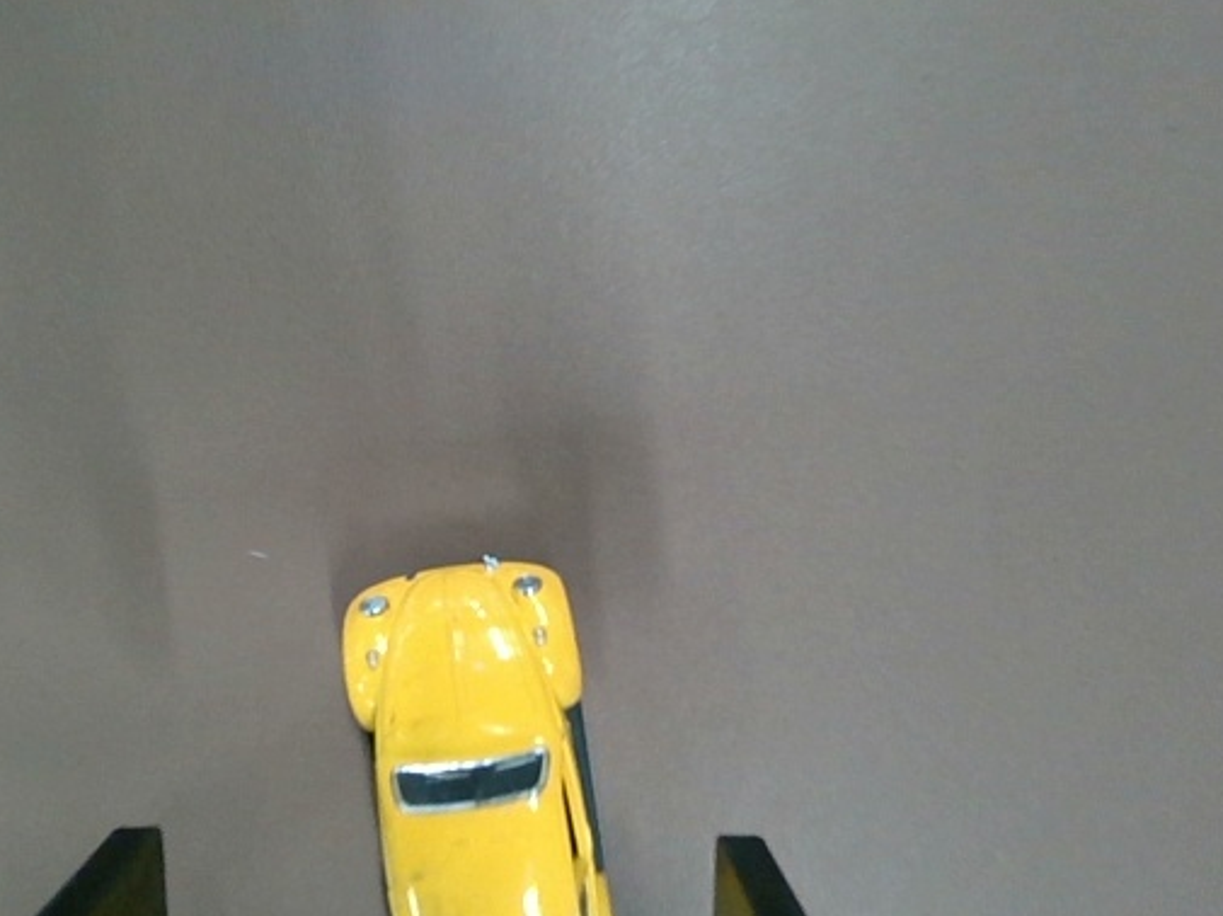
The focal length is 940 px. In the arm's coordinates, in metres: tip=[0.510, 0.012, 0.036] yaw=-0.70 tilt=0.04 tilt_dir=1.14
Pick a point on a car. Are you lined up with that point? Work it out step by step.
Car: pixel (475, 842)
Going straight down, the gripper lands at: (449, 844)
Gap right in the picture ≈ 0.005 m
Gap up in the picture ≈ 0.000 m
Picture right, in the arm's axes = (cos(yaw), sin(yaw)) = (cos(-0.70), sin(-0.70)) = (0.765, -0.644)
Picture up, in the arm's axes = (-sin(yaw), cos(yaw)) = (0.644, 0.765)
Move = gap right × picture right + gap up × picture up = 0.005 × (0.765, -0.644) + 0.000 × (0.644, 0.765) = (0.004, -0.003) m
Goal = tip + move = (0.510, 0.012) + (0.004, -0.003) = (0.514, 0.009) m
Length of the move = √(0.004² + (-0.003)²) = 0.005 m
Lined up (within 0.02 m)? 0.005 < 0.02, so yes
